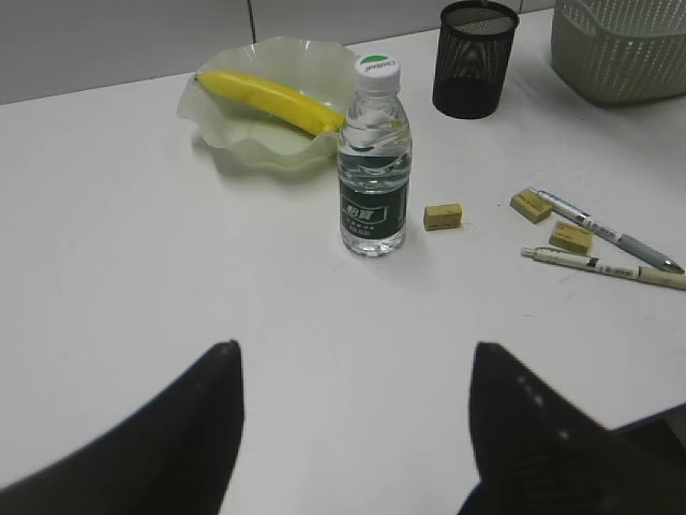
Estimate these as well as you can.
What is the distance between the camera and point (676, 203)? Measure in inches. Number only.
19.8
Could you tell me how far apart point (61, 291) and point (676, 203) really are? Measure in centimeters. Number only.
55.9
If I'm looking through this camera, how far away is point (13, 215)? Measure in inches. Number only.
20.0
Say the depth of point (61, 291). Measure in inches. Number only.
17.5
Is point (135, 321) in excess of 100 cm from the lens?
no
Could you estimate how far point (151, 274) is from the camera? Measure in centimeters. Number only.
45.6
